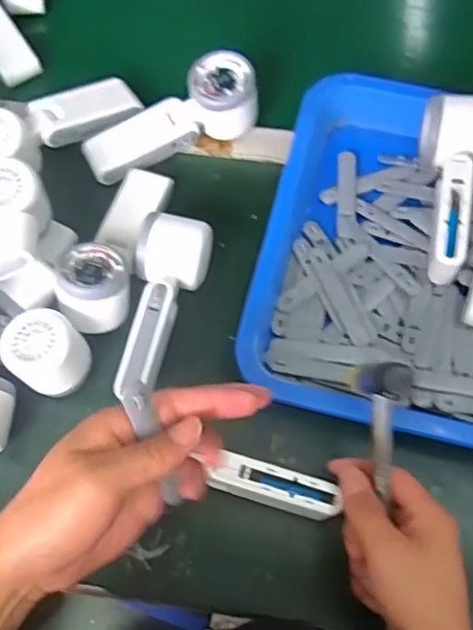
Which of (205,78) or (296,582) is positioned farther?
(205,78)

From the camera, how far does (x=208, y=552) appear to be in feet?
1.448

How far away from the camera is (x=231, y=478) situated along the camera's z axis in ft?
1.396

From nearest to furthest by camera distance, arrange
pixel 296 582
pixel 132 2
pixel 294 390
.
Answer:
pixel 296 582 → pixel 294 390 → pixel 132 2

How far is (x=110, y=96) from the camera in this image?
60.7 centimetres

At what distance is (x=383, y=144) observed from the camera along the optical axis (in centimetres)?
61.2

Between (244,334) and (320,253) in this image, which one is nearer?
(244,334)

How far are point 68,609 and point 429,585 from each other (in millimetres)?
960

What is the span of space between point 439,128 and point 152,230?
262 mm

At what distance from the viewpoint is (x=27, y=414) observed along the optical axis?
47.8cm

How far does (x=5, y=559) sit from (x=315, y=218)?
0.404 m

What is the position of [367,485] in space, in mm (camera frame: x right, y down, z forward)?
(90, 119, 408)

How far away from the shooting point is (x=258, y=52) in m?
1.088

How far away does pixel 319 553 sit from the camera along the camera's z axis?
44.3 centimetres

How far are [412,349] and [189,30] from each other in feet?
2.339

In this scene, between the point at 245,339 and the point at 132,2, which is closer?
the point at 245,339

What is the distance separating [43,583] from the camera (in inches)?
11.81

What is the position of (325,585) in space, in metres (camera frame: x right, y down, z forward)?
(0.068, 0.205, 0.436)

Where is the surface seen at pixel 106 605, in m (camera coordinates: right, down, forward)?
(-0.256, 0.575, 1.114)

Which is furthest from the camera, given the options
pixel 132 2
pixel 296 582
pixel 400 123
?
pixel 132 2

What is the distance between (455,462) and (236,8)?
0.834 metres

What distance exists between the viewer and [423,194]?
58.1cm

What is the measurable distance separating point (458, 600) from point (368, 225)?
1.075 ft
